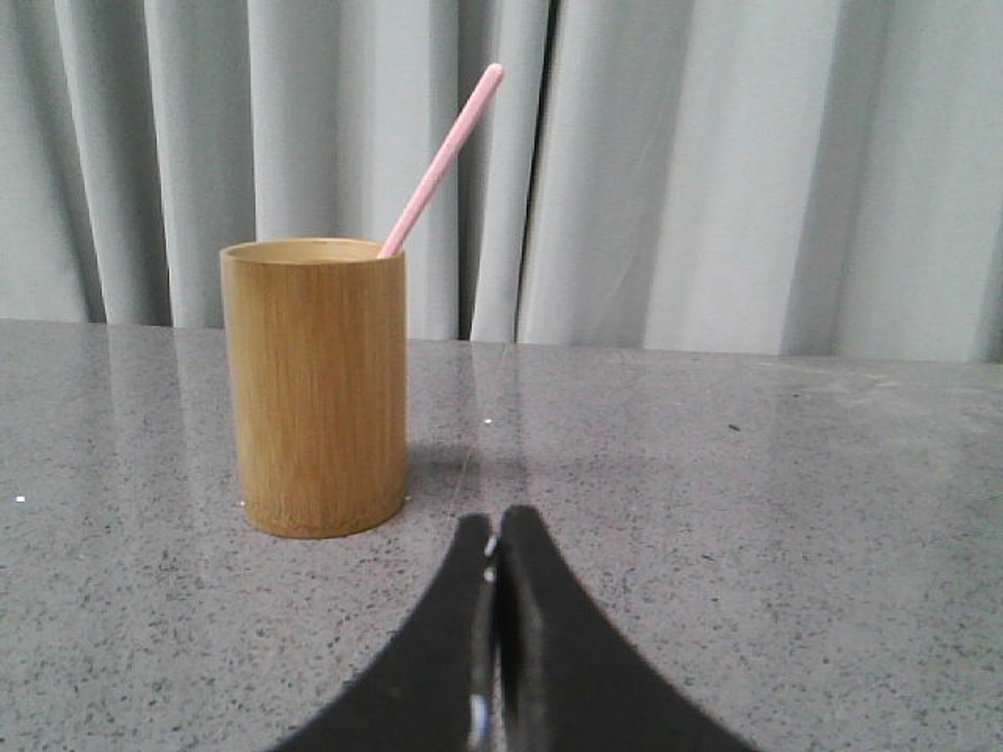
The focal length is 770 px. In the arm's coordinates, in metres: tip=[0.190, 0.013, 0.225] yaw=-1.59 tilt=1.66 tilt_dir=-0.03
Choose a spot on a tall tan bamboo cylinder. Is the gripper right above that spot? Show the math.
Tall tan bamboo cylinder: at (311, 304)
Going straight down, the gripper lands: below the image
Offset right in the image ~ -0.082 m
Offset up in the image ~ 0.213 m
Image right, in the arm's axes = (cos(yaw), sin(yaw)) = (cos(-1.59), sin(-1.59)) = (-0.019, -1.000)
Image up, in the arm's axes = (-sin(yaw), cos(yaw)) = (1.000, -0.019)
Move = offset right * image right + offset up * image up = -0.082 * (-0.019, -1.000) + 0.213 * (1.000, -0.019) = (0.215, 0.078) m
New position = tip + move = (0.190, 0.013) + (0.215, 0.078) = (0.405, 0.091) m
Distance to move = sqrt(0.215**2 + 0.078**2) = 0.229 m
Lined up (within 0.02 m)? 0.229 >= 0.02, so no
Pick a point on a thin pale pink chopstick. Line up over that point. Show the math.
Thin pale pink chopstick: at (492, 77)
Going straight down, the gripper lands: below the image
Offset right in the image ~ -0.003 m
Offset up in the image ~ 0.241 m
Image right, in the arm's axes = (cos(yaw), sin(yaw)) = (cos(-1.59), sin(-1.59)) = (-0.019, -1.000)
Image up, in the arm's axes = (-sin(yaw), cos(yaw)) = (1.000, -0.019)
Move = offset right * image right + offset up * image up = -0.003 * (-0.019, -1.000) + 0.241 * (1.000, -0.019) = (0.241, -0.002) m
New position = tip + move = (0.190, 0.013) + (0.241, -0.002) = (0.431, 0.011) m
Distance to move = sqrt(0.241**2 + (-0.002)**2) = 0.241 m
Lined up to begin with (within 0.02 m)? 0.241 >= 0.02, so no
